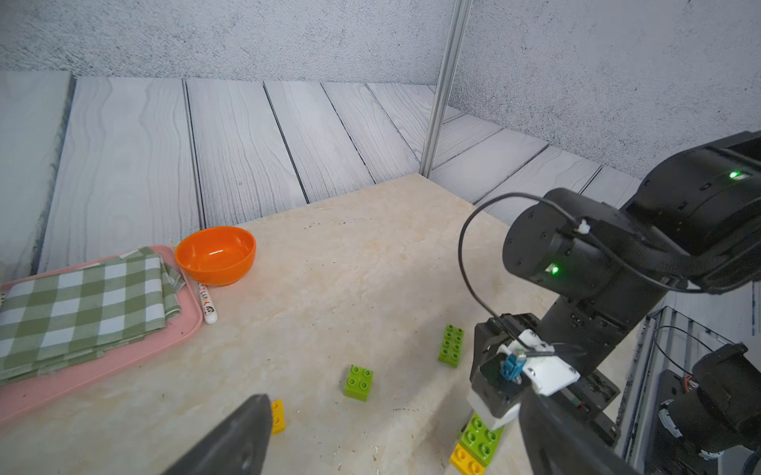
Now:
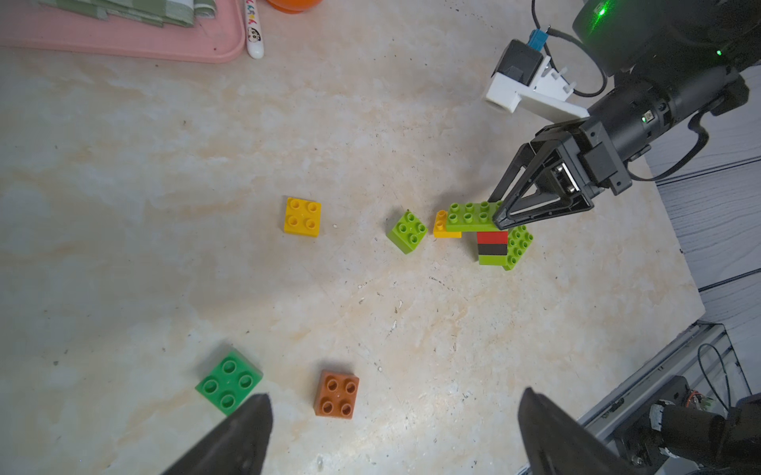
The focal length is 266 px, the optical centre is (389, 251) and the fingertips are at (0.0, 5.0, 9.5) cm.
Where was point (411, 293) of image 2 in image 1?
[382, 433]
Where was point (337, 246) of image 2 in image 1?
[304, 427]
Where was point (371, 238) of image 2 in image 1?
[332, 404]
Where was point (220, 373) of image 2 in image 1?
out of view
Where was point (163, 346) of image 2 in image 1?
out of view
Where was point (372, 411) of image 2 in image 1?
out of view
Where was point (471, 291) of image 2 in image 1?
[434, 402]
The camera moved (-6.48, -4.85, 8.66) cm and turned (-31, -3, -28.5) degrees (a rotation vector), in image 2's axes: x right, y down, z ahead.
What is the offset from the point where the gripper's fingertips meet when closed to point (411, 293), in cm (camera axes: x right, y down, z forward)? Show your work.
Match in image 1: (382, 433)
Lens distortion: small, but non-square pixels can throw off triangulation
Depth ≈ 29.1 cm
Right of the camera ≈ 2.3 cm
Down from the camera ≈ 4.3 cm
From the fingertips = (right, down, depth) - fingertips = (2.3, 4.3, 29.1) - (0.0, 5.0, 9.5) = (2.3, -0.7, 19.6) cm
Would the fingertips close on that exact spot? no
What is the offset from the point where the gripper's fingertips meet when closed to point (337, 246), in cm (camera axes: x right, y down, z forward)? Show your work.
Match in image 1: (304, 427)
Lens distortion: small, but non-square pixels can throw off triangulation
Depth ≈ 27.1 cm
Right of the camera = (x - centre x) · depth / focal length = (337 - 389) · 27.1 / 266 = -5.3 cm
Down from the camera = (y - centre y) · depth / focal length = (246 - 251) · 27.1 / 266 = -0.5 cm
From the fingertips = (right, down, depth) - fingertips = (-5.3, -0.5, 27.1) - (0.0, 5.0, 9.5) = (-5.3, -5.5, 17.6) cm
Would the fingertips close on that exact spot? no
